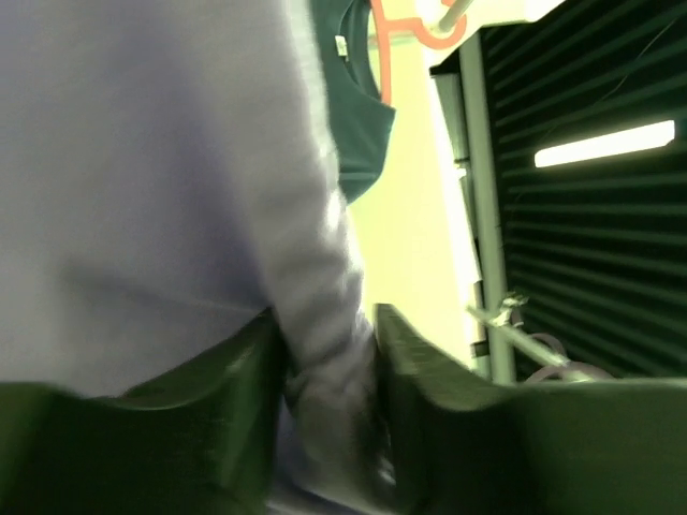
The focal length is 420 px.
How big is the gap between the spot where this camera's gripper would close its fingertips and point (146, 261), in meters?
0.069

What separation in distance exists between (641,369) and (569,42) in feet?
7.279

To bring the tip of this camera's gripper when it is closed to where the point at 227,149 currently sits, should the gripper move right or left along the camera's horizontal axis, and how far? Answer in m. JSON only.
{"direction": "left", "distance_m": 0.029}

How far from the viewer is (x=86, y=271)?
155mm

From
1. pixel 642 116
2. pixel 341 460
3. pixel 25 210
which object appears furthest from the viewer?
pixel 642 116

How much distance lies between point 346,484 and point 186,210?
0.332 feet

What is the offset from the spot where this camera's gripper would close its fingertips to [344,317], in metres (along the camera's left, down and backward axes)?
(-0.005, -0.001, 0.028)

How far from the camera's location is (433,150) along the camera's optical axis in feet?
2.647

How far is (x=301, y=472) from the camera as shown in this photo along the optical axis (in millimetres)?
124

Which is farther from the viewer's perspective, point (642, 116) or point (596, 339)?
point (596, 339)

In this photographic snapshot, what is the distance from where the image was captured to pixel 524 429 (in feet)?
0.111

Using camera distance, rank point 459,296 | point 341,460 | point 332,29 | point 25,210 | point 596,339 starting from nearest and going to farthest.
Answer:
point 341,460 → point 25,210 → point 332,29 → point 459,296 → point 596,339

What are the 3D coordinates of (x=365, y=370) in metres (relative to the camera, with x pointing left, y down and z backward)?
(-0.005, 0.031, -0.120)

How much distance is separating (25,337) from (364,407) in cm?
13.6

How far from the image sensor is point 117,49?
142 mm

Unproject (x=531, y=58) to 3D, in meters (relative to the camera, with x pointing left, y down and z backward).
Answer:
(-1.483, -1.642, -3.328)

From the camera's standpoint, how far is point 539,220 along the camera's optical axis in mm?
3431

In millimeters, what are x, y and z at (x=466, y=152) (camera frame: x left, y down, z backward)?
(-1171, -1082, -4093)

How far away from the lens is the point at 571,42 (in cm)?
285.2

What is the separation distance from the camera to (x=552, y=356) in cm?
128.8

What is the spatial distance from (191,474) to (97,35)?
5.92 inches

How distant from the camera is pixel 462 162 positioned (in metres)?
4.096

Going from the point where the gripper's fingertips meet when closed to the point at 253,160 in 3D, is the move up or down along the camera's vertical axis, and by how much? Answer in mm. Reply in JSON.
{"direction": "up", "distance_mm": 46}

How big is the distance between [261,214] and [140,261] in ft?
0.201

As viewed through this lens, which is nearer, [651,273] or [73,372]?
[73,372]

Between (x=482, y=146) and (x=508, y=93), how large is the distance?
532 mm

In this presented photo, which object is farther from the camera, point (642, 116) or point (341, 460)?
point (642, 116)
